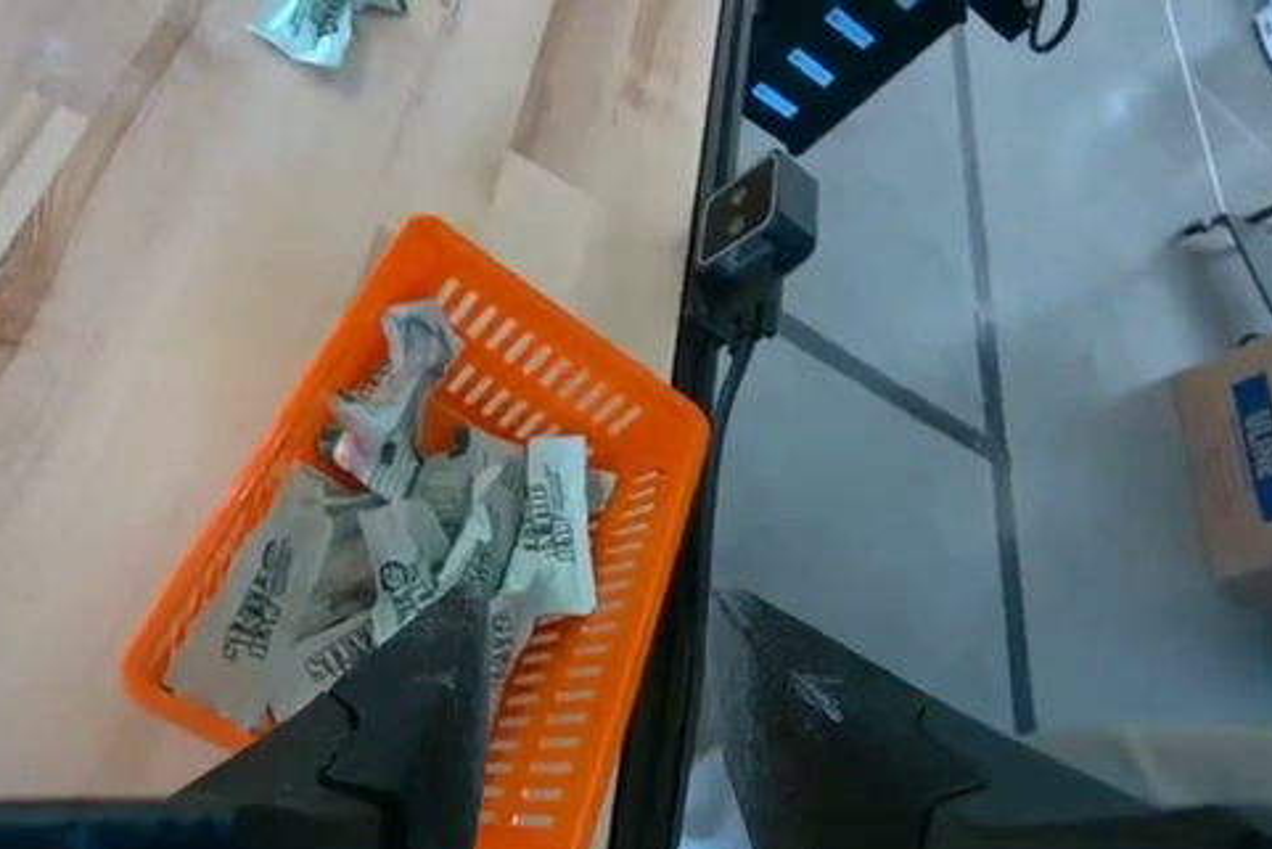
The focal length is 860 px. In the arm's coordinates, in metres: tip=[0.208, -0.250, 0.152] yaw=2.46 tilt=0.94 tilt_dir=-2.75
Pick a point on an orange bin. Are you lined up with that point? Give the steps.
Orange bin: pixel (540, 379)
Spot straight below the gripper: (257, 763)
Error right in the image ~ 0.060 m
Error up in the image ~ 0.116 m
Image right, in the arm's axes = (cos(yaw), sin(yaw)) = (cos(2.46), sin(2.46)) = (-0.777, 0.630)
Image up, in the arm's axes = (-sin(yaw), cos(yaw)) = (-0.630, -0.777)
Move = error right * image right + error up * image up = 0.060 * (-0.777, 0.630) + 0.116 * (-0.630, -0.777) = (-0.120, -0.052) m
Goal = tip + move = (0.208, -0.250) + (-0.120, -0.052) = (0.088, -0.302) m
Length of the move = sqrt((-0.120)**2 + (-0.052)**2) = 0.131 m
Lined up (within 0.02 m)? 0.131 >= 0.02, so no
